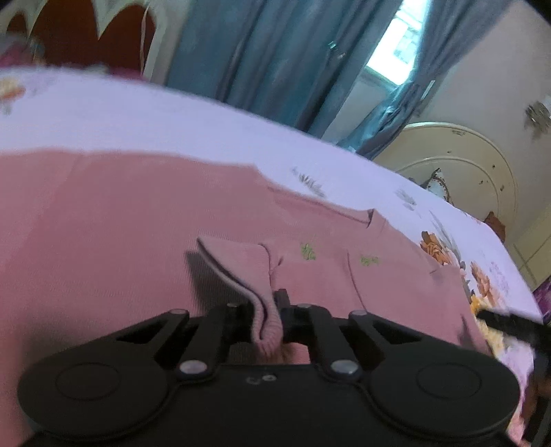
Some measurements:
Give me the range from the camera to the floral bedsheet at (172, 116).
30.9cm

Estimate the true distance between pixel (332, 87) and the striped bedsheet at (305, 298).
not in the image

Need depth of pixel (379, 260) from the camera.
24.8cm

